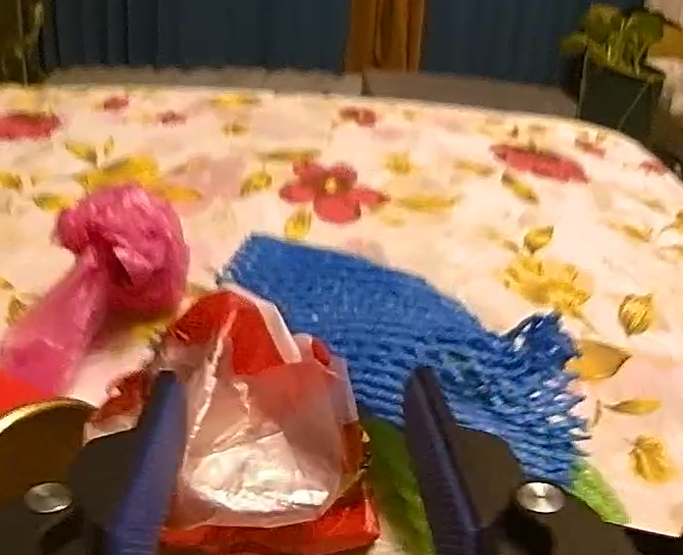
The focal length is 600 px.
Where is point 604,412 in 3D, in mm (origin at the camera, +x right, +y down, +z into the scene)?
(118, 61, 245)

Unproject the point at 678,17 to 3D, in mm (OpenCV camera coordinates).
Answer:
(1809, -1324, 2574)

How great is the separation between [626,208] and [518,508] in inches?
15.75

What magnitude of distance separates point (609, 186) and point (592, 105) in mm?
803

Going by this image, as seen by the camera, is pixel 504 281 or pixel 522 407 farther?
pixel 504 281

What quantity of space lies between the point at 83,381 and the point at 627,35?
129.2 cm

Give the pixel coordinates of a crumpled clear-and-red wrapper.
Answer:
[265,449]

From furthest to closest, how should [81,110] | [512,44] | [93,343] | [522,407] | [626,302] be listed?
[512,44]
[81,110]
[626,302]
[93,343]
[522,407]

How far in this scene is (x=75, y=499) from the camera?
0.07m

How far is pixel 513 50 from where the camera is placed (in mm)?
2942

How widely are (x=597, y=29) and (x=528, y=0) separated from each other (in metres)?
1.89

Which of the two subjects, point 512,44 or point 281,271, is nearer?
point 281,271

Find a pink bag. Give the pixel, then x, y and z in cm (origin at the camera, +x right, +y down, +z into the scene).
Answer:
[118, 263], at (-9.4, -0.5, 23.9)

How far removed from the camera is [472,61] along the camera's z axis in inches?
116.69

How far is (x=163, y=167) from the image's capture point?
393mm

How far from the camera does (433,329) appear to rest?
0.697ft

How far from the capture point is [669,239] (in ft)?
1.26

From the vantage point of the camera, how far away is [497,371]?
0.20m

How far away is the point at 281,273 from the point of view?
0.25 metres
